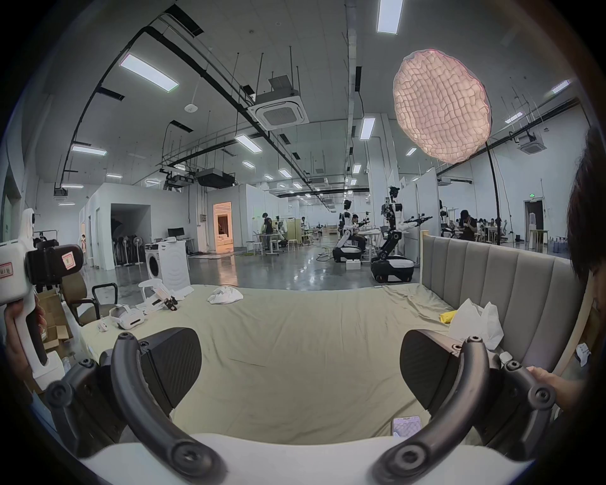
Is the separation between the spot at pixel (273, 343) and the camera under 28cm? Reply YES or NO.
NO
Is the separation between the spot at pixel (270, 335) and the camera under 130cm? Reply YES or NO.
YES
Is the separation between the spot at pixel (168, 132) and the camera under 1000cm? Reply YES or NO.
YES
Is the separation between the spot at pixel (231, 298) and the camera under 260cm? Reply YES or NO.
YES
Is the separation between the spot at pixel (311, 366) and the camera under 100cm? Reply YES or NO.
YES
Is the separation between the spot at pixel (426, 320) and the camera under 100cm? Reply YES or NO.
YES
